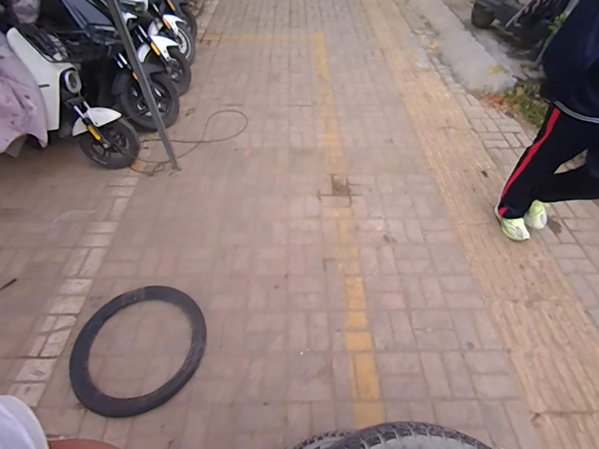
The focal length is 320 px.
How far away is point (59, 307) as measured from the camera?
59.02 inches

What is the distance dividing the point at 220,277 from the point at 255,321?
284 mm

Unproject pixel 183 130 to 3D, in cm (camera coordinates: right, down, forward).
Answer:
(-85.8, -69.2, 234.8)

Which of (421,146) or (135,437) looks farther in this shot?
(421,146)

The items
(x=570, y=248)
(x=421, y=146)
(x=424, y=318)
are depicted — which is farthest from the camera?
(x=421, y=146)

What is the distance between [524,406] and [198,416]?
128.8 cm

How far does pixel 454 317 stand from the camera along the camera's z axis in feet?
4.910

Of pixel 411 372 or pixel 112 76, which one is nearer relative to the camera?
pixel 411 372

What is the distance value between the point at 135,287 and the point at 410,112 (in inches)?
89.55

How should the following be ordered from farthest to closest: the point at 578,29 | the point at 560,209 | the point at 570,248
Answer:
the point at 560,209 > the point at 570,248 > the point at 578,29

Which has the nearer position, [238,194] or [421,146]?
[238,194]

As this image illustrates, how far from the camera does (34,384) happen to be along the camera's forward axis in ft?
4.300

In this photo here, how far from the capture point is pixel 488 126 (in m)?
2.402

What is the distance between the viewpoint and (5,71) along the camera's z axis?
1.607 metres

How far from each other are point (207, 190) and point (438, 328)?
1.477 meters

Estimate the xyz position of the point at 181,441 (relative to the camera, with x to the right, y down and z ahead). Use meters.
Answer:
(-0.444, 0.816, 1.192)

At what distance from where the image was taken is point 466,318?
1.488m

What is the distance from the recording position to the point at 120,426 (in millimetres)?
1233

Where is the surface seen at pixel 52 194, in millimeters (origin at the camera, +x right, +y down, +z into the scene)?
(-1562, -188, 2005)

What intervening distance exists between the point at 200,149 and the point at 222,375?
1.522 meters

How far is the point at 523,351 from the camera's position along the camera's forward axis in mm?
1396

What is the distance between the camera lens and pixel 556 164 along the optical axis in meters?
1.479

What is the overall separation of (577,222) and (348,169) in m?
1.365
